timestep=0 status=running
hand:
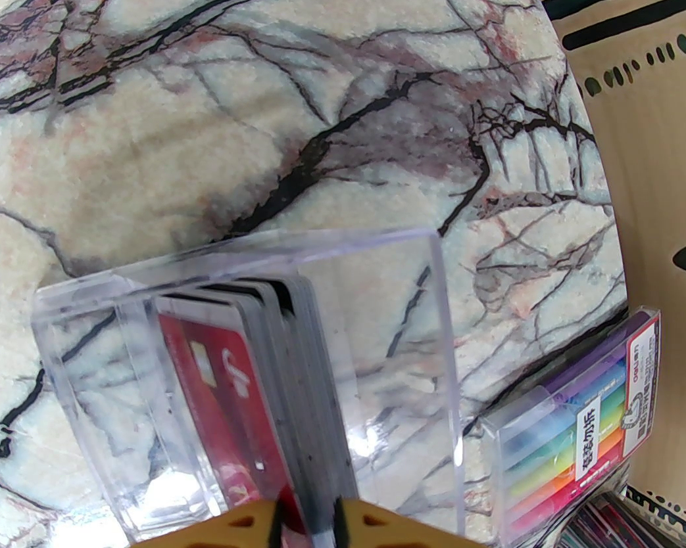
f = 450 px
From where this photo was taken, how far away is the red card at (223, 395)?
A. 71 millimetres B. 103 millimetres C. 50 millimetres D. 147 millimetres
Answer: B
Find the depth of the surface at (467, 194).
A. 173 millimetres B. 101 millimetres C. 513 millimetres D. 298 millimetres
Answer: A
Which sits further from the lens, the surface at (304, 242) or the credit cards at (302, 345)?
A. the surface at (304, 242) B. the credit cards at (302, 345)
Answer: A
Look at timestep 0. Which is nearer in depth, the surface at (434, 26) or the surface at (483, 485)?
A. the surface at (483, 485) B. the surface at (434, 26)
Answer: B
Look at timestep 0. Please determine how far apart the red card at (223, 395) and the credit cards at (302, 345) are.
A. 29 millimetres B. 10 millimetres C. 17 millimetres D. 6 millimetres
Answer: A
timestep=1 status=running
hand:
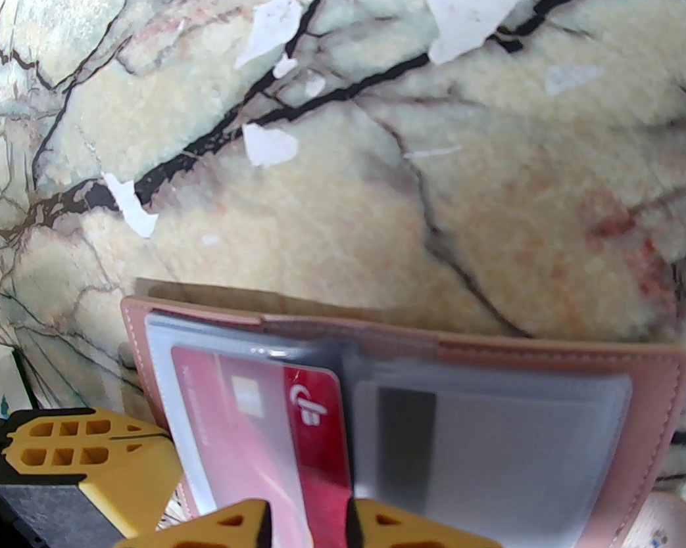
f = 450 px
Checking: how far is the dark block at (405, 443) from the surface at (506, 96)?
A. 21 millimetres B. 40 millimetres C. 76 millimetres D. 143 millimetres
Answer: C
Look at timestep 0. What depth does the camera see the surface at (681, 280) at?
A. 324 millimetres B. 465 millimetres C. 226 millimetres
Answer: C
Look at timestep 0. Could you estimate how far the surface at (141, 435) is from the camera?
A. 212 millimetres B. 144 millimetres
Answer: B
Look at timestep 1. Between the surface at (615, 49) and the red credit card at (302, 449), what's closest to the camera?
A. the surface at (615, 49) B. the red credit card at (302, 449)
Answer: A
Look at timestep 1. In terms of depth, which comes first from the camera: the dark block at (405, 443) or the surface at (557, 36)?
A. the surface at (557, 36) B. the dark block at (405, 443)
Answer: A
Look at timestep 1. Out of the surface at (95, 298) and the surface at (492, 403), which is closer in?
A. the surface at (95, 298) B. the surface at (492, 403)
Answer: B
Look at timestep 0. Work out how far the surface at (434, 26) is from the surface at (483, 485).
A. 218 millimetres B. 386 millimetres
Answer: A
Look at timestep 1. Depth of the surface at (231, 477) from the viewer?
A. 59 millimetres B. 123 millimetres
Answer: B
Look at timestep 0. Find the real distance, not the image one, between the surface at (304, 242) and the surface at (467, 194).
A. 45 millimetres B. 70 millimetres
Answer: B
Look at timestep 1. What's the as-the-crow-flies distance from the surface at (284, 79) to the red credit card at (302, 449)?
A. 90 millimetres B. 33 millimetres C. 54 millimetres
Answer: A
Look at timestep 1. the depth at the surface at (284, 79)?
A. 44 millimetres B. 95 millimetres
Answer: B
